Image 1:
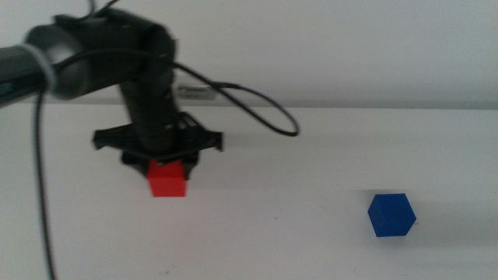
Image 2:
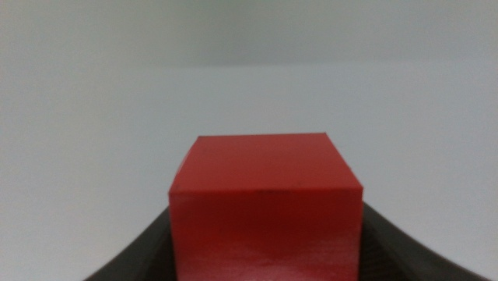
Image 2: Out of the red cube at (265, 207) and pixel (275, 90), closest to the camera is the red cube at (265, 207).
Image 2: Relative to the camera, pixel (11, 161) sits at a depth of 0.223m.
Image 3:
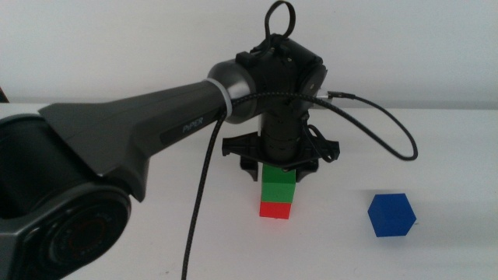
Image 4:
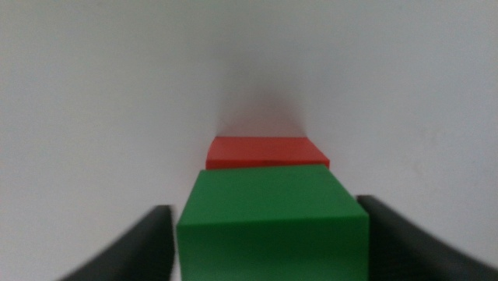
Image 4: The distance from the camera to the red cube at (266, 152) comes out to 0.158m.
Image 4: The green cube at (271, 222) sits 0.099m from the camera.
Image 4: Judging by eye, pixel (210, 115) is 0.183m from the camera.
